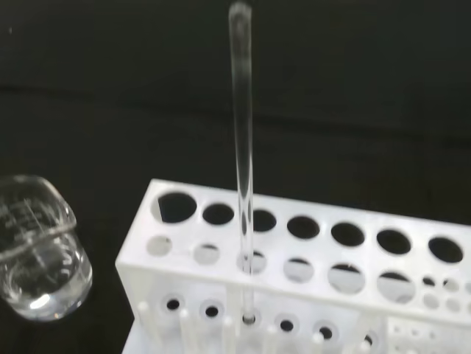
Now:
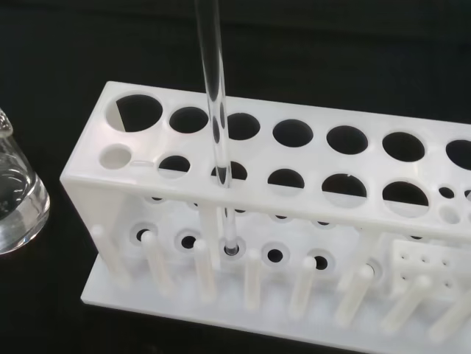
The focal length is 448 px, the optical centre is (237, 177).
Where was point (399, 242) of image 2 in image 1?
[392, 318]
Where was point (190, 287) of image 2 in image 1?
[213, 353]
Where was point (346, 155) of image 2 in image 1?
[347, 247]
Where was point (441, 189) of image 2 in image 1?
[424, 279]
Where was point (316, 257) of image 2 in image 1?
[323, 329]
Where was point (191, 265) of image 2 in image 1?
[215, 334]
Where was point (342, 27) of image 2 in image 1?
[342, 116]
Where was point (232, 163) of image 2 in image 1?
[254, 252]
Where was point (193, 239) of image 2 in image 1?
[216, 309]
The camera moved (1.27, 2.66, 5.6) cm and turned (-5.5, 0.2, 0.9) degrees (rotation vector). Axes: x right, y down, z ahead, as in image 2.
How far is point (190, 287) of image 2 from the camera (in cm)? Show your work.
Same point in image 1: (213, 353)
Lens distortion: small
Without the rotation = (213, 353) rotated by (5.5, -0.2, -0.9) degrees = (215, 305)
Shift in x = 215 - 190 = 25 px
Pixels from centre = 215 - 237 = -22 px
Depth = (focal length * move right - pixels from centre * move ahead) / shift = (448 * 1.27 - (-22) * 5.6) / 25 = (568.96 - (-123.2)) / 25 = 692.16 / 25 = 27.7 cm
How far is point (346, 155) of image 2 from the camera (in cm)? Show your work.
Same point in image 1: (347, 247)
Lens distortion: small
Without the rotation = (347, 247) rotated by (5.5, -0.2, -0.9) degrees = (345, 202)
Shift in y = 202 - 155 = 47 px
Pixels from centre = 202 - 177 = 25 px
Depth = (focal length * move down - pixels from centre * move ahead) / shift = (448 * 2.66 - 25 * 5.6) / 47 = (1191.68 - 140) / 47 = 1051.68 / 47 = 22.4 cm
